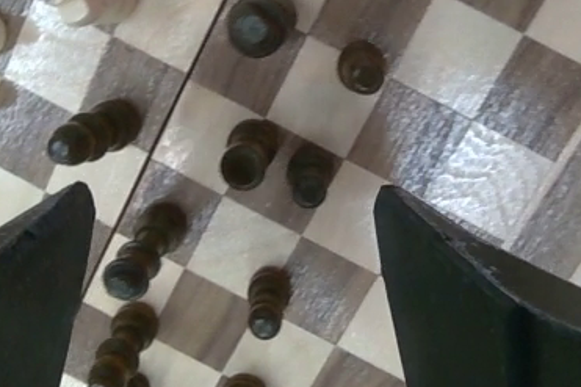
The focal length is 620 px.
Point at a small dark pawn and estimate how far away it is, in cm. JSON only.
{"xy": [97, 132], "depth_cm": 18.3}
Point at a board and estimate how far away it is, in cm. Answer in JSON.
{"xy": [501, 108], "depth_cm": 19.4}
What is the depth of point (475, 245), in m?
0.105
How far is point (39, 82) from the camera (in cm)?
21.1
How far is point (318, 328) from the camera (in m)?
0.215
